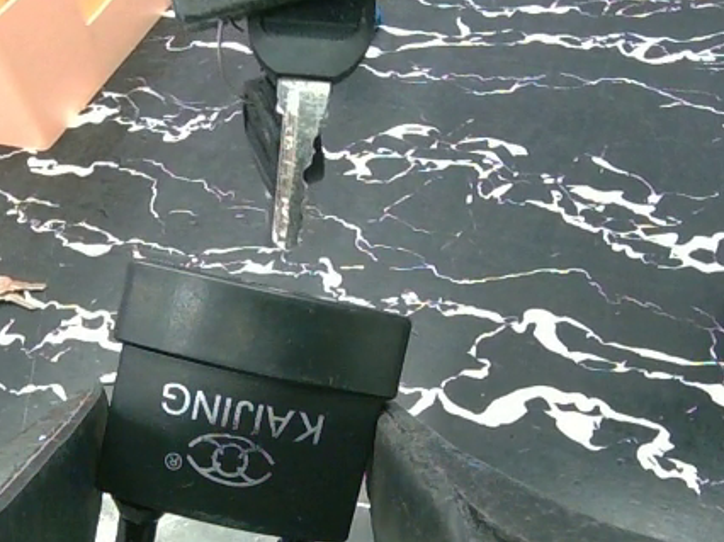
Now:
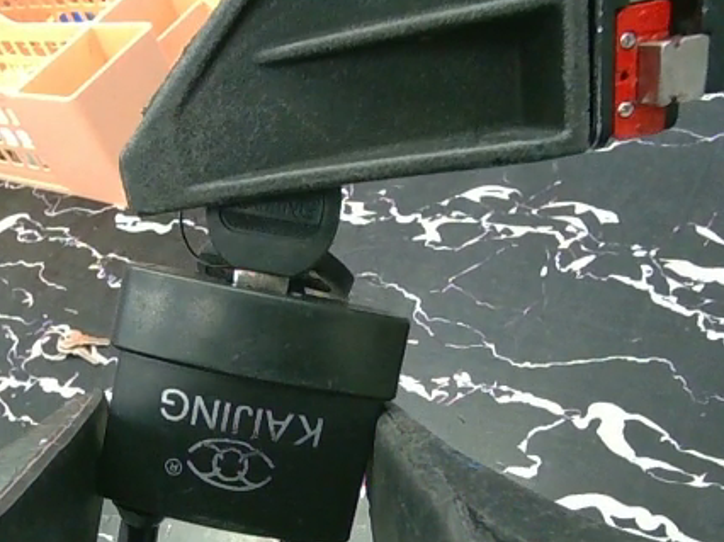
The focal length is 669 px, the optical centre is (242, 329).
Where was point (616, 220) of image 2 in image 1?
[525, 152]
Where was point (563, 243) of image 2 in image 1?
[482, 174]
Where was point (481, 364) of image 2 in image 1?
[425, 283]
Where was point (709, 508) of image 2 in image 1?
[631, 388]
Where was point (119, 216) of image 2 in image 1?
[32, 160]
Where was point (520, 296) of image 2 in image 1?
[451, 221]
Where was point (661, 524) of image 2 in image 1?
[596, 405]
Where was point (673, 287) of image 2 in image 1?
[580, 209]
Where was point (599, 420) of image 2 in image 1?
[534, 324]
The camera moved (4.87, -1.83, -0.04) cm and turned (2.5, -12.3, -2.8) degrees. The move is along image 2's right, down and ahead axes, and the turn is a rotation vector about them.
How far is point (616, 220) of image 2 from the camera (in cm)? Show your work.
In image 1: (525, 152)
Lens distortion: small
With the camera's turn undone = (525, 152) rotated by (-2.5, 12.3, 2.8) degrees = (719, 182)
Parallax in x = 719 - 616 = 103 px
Pixels from centre = 719 - 242 = 477 px
Depth = (focal length * move right - pixels from centre * move ahead) / parallax = (669 * 4.87 - 477 * (-0.04)) / 103 = (3258.03 - (-19.08)) / 103 = 3277.11 / 103 = 31.8 cm
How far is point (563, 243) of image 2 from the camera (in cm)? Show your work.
In image 1: (482, 174)
Lens distortion: small
With the camera's turn undone = (482, 174) rotated by (-2.5, 12.3, 2.8) degrees = (665, 206)
Parallax in x = 665 - 563 = 102 px
Pixels from centre = 665 - 242 = 423 px
Depth = (focal length * move right - pixels from centre * move ahead) / parallax = (669 * 4.87 - 423 * (-0.04)) / 102 = (3258.03 - (-16.92)) / 102 = 3274.95 / 102 = 32.1 cm
